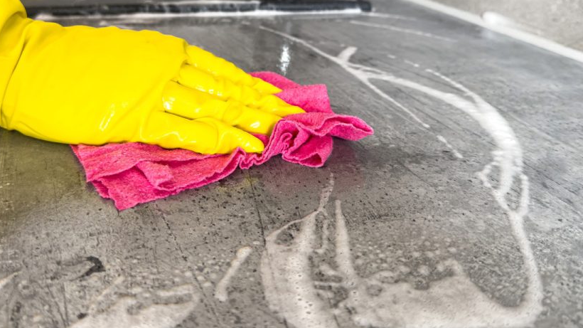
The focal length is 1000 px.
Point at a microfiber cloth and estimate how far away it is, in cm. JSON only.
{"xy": [193, 168], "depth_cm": 69.6}
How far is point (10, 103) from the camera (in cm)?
71.4
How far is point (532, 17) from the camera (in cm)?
106.4
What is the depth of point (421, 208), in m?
0.671
